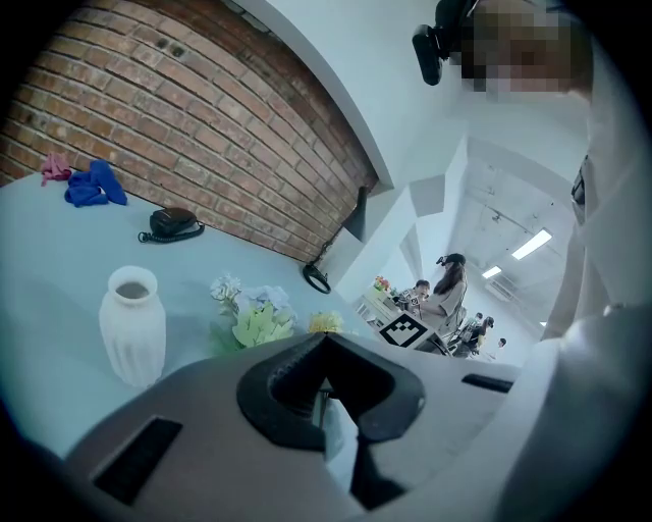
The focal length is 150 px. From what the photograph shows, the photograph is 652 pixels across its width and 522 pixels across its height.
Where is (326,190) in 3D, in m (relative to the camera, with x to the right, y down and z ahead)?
(0.007, -0.335, 0.717)

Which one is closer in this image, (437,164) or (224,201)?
(224,201)

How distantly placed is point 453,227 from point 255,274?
159.87 inches

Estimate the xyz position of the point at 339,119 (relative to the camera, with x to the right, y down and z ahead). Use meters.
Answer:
(0.065, -0.609, 0.537)

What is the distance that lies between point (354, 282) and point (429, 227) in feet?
4.138

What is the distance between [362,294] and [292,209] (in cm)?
83.7

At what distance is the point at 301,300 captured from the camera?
1.600 feet

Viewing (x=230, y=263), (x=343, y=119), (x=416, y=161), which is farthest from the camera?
(x=416, y=161)

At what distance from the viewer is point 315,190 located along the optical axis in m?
0.680

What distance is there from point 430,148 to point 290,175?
85.1 centimetres

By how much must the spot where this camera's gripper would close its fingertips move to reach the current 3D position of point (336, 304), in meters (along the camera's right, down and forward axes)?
(0.042, 0.147, 0.537)

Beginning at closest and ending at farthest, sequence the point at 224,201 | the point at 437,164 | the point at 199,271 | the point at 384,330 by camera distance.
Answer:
the point at 384,330
the point at 199,271
the point at 224,201
the point at 437,164

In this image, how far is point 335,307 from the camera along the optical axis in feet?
2.000

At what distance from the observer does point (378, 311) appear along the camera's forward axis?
1.106 m

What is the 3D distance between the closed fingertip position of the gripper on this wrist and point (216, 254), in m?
0.420

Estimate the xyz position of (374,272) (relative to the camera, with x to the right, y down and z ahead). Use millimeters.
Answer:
(361, 106, 1089)

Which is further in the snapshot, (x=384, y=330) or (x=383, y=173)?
(x=383, y=173)

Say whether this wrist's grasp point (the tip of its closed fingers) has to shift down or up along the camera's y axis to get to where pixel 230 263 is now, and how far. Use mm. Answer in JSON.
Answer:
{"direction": "up", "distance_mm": 38}

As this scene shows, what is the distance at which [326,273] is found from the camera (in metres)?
0.919

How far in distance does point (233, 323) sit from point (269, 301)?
0.298 feet

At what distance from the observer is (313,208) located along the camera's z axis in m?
0.730

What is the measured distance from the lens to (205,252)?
1.149 feet

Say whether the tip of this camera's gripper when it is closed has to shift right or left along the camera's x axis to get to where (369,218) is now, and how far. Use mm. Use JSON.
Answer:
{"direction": "right", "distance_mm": 248}

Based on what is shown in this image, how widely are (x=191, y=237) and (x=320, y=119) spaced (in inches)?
24.98

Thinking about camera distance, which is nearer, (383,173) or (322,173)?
(322,173)

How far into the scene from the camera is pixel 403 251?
1.896 m

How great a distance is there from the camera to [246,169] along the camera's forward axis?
461mm
